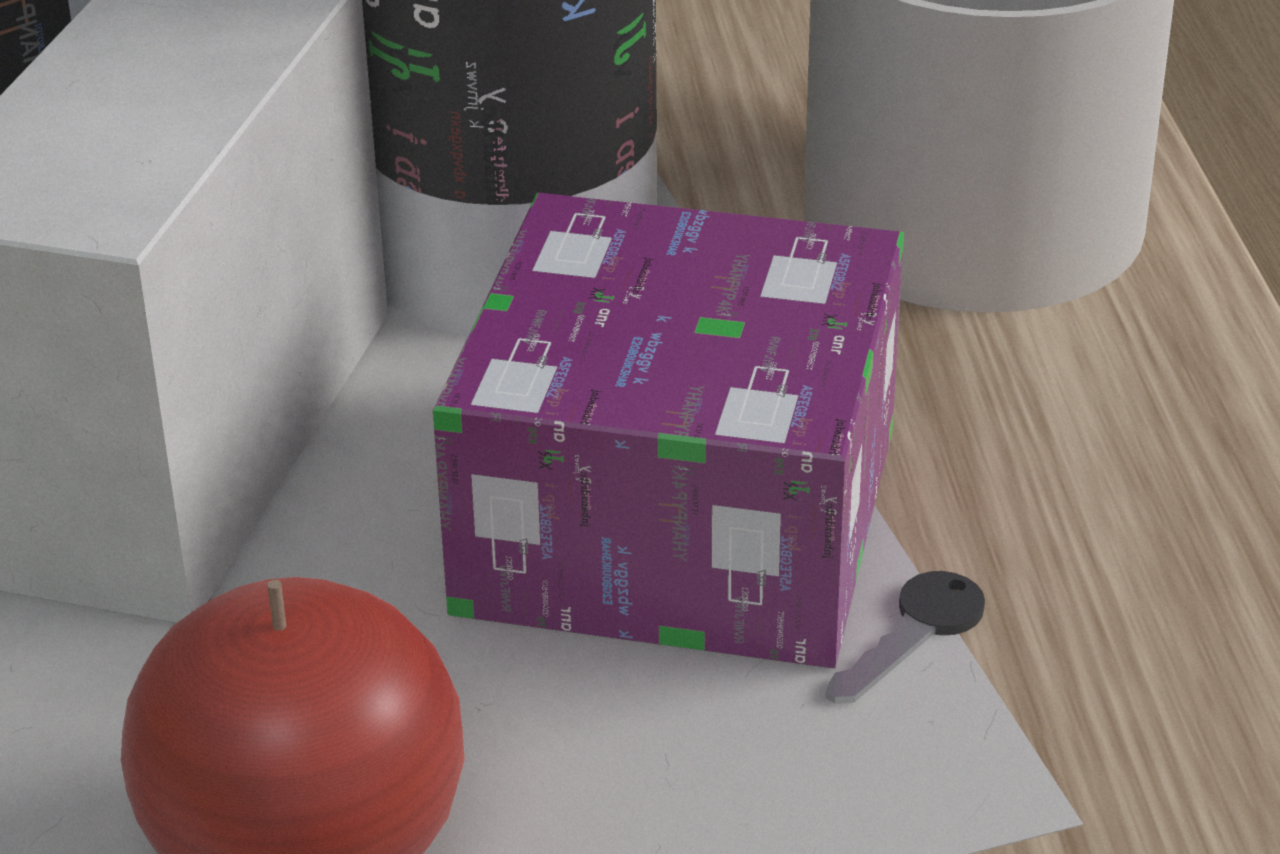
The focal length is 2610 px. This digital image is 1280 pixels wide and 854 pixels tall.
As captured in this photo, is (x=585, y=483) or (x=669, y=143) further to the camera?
(x=669, y=143)

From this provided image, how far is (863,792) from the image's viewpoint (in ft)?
1.742

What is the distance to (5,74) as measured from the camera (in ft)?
2.097

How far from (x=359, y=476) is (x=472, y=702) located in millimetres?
85

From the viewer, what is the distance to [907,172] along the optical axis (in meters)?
0.653

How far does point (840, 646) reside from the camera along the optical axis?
0.565m

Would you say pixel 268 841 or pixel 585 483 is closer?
pixel 268 841

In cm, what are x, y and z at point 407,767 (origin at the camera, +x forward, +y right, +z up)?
(47.9, -4.3, -6.2)

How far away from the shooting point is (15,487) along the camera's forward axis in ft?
1.849

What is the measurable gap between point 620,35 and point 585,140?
1.06 inches

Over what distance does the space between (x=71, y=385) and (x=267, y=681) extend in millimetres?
101

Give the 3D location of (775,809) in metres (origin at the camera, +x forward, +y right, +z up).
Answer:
(0.527, 0.027, -0.077)

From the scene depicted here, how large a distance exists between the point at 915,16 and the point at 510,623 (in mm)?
179

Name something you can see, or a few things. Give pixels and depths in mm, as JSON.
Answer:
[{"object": "box", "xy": [671, 428], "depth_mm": 535}]

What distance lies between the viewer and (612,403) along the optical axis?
1.778ft

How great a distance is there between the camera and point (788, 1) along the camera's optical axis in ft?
2.653

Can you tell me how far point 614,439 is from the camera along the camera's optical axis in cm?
53.6

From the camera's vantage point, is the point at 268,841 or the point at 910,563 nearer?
the point at 268,841
